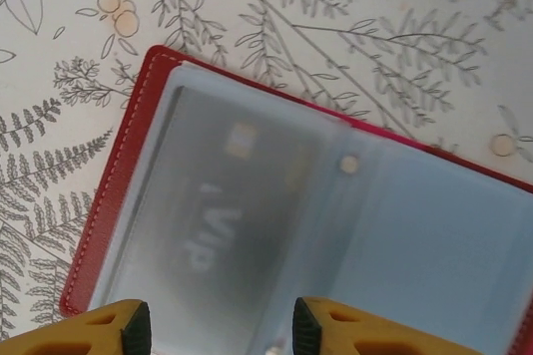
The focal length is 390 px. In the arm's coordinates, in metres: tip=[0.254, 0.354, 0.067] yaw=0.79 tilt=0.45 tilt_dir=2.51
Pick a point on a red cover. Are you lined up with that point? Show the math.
Red cover: pixel (162, 60)
Spot straight below the gripper: (230, 271)
Error right in the image ≈ -0.023 m
Error up in the image ≈ 0.073 m
Image right, in the arm's axes = (cos(yaw), sin(yaw)) = (cos(0.79), sin(0.79)) = (0.704, 0.710)
Image up, in the arm's axes = (-sin(yaw), cos(yaw)) = (-0.710, 0.704)
Move = error right · image right + error up · image up = -0.023 · (0.704, 0.710) + 0.073 · (-0.710, 0.704) = (-0.068, 0.035) m
New position = tip + move = (0.254, 0.354) + (-0.068, 0.035) = (0.186, 0.389) m
Length of the move = √((-0.068)² + 0.035²) = 0.076 m
Lined up (within 0.02 m)? 0.076 ≥ 0.02, so no
